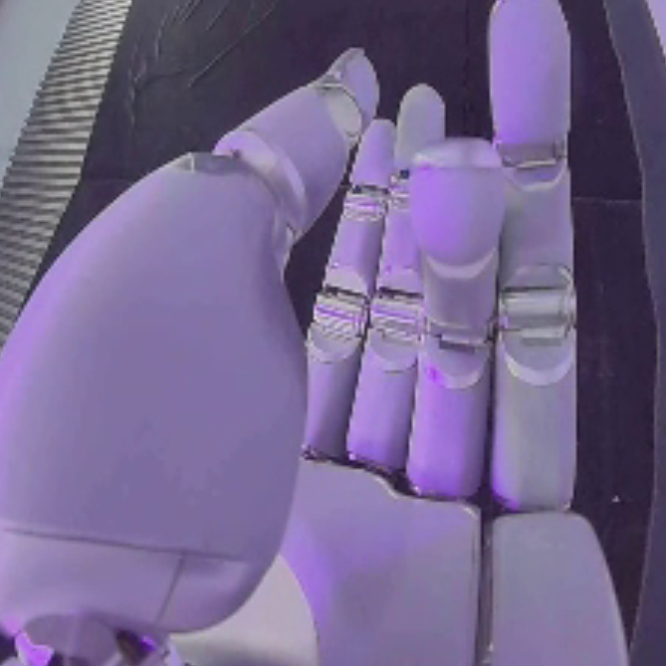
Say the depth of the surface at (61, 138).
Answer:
approximately 1.132 metres
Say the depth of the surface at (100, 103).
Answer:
approximately 1.028 metres
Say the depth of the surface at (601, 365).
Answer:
approximately 0.636 metres
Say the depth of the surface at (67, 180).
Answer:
approximately 1.087 metres
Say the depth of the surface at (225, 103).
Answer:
approximately 0.861 metres
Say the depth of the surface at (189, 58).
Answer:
approximately 0.923 metres
